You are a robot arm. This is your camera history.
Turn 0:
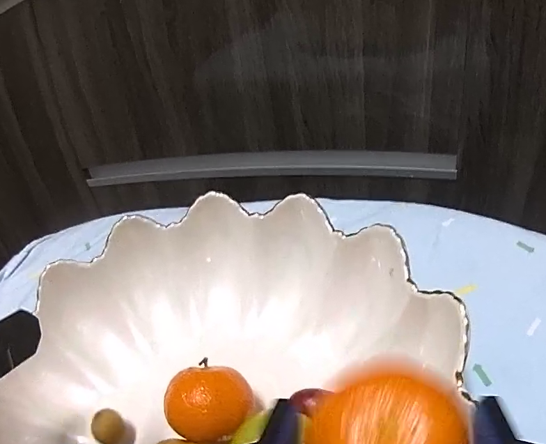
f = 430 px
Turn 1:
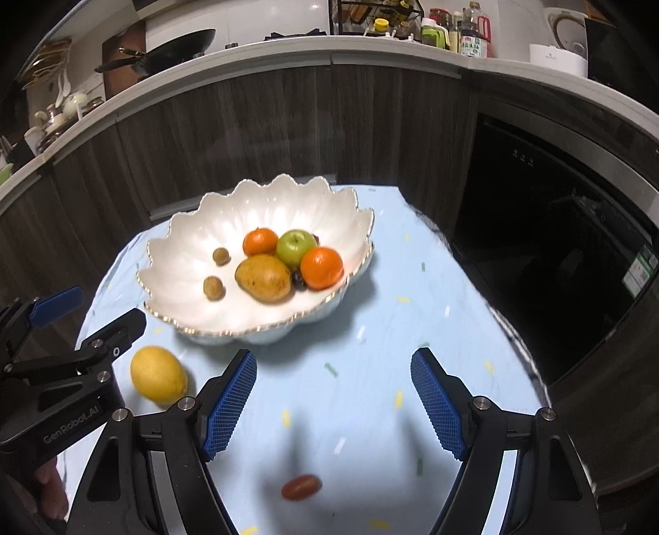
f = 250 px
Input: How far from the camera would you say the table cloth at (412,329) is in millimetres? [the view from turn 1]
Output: Depth: 244 mm.
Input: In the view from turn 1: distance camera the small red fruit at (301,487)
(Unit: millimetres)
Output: Looks like 138 mm.
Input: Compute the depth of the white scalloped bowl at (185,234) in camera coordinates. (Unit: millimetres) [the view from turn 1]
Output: I'd say 317 mm.
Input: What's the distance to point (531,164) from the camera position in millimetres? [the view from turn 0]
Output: The camera is 472 mm from point (531,164).
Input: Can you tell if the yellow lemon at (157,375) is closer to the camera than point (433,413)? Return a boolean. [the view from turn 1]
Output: False
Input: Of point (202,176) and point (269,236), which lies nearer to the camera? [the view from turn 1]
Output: Point (269,236) is nearer the lens.
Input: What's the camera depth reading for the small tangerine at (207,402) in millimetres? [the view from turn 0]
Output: 191 mm from the camera.
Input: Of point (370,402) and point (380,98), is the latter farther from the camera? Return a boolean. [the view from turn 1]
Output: True
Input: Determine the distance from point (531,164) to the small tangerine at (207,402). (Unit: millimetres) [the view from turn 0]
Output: Estimated: 483 mm.
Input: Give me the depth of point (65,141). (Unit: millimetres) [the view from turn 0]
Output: About 655 mm from the camera.
